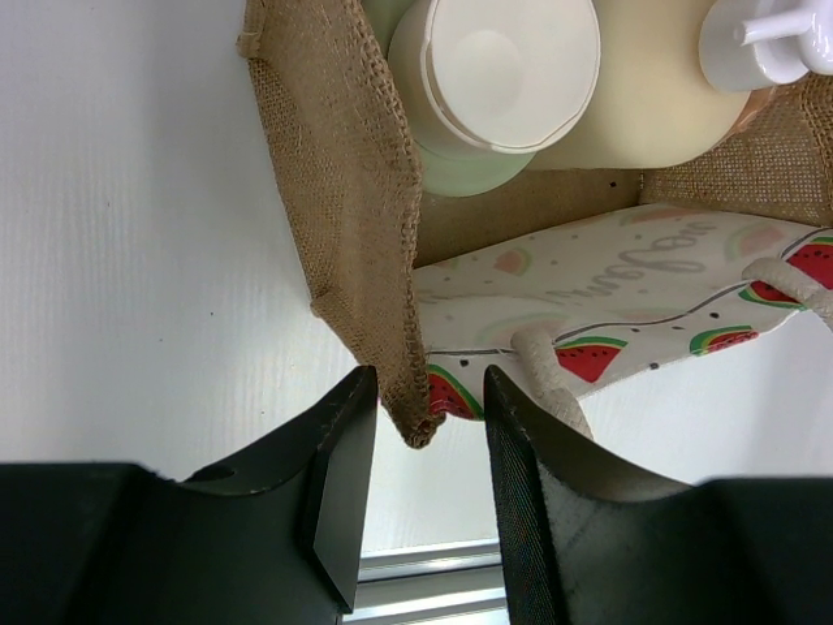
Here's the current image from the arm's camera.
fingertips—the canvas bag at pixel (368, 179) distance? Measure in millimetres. 59 millimetres
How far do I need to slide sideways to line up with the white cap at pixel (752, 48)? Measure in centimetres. 8.7 centimetres to the right
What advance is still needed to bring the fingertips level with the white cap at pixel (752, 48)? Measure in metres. 0.061 metres
